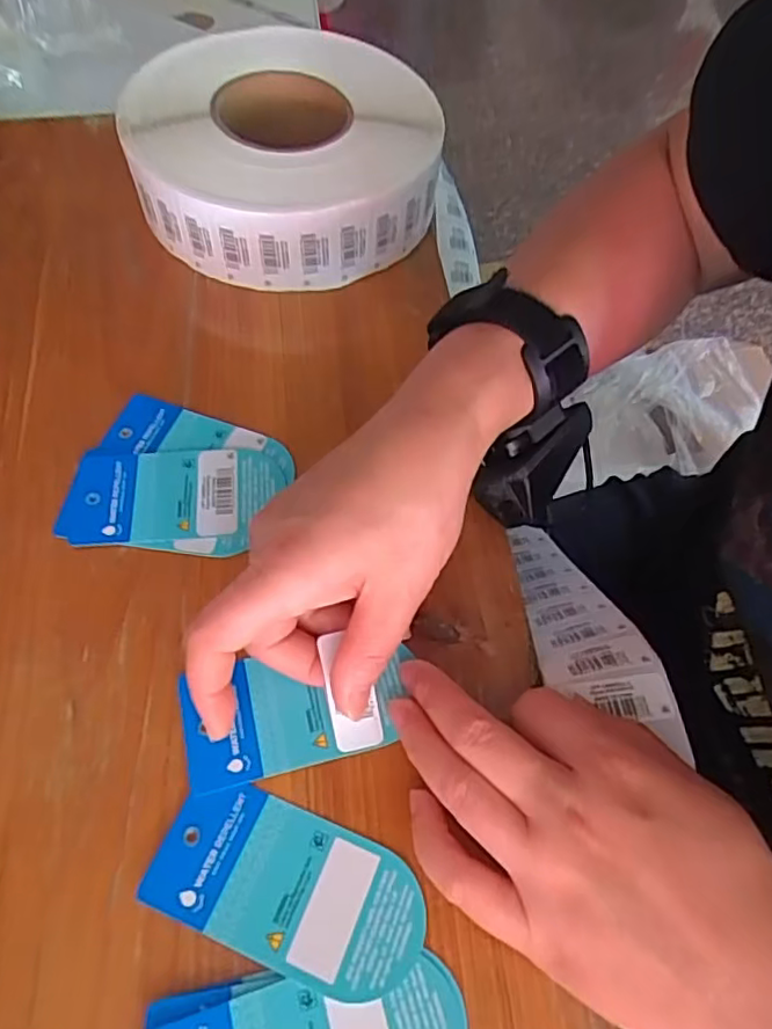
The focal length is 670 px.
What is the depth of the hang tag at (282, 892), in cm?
23.0
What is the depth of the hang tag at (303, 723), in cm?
26.0
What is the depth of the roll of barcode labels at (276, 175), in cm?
39.9
